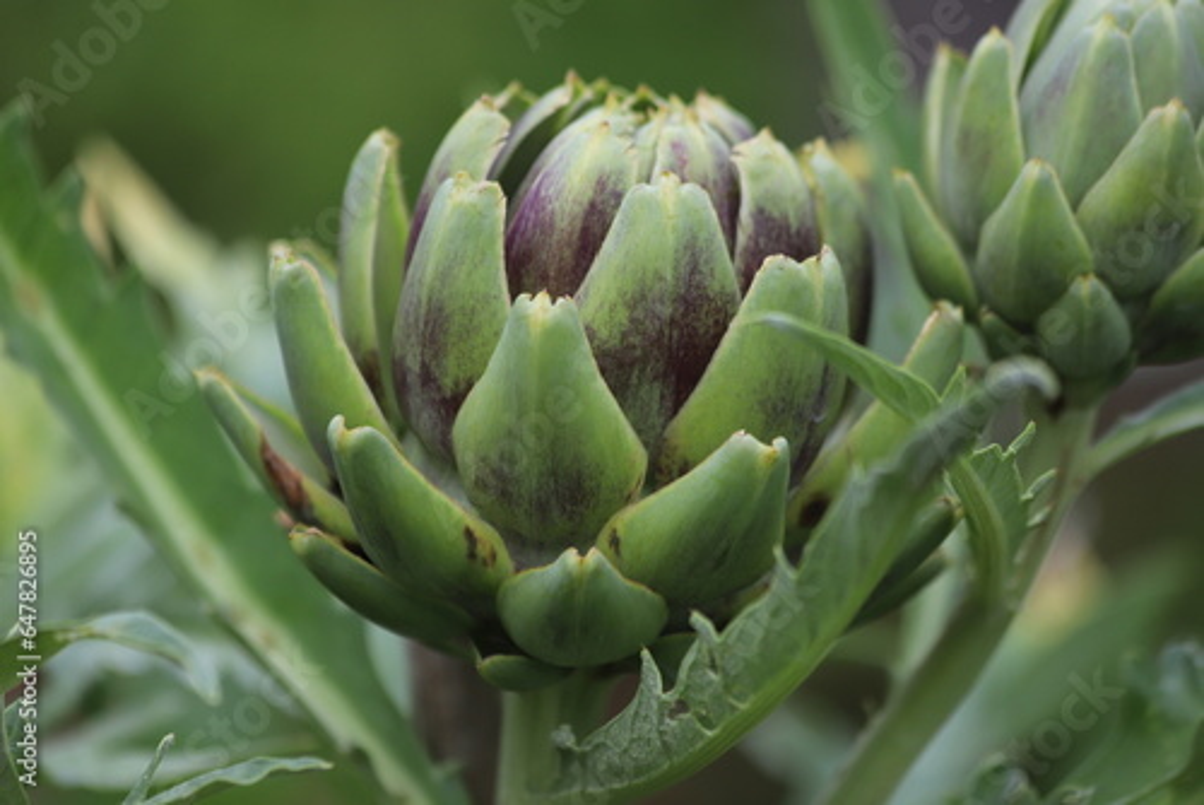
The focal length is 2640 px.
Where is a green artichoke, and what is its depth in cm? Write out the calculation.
Position in the image: (559, 377)
Opposite edges: (323, 579), (819, 145)
Span in the image = sqrt((819 - 323)^2 + (579 - 145)^2) = 659 px
Real span ≈ 9.5 cm
Depth = focal length * real span / span in the image = 2640 * 9.5 / 659 = 38.1 cm
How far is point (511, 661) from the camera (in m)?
0.39
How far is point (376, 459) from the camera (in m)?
0.38
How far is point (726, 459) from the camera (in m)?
0.37
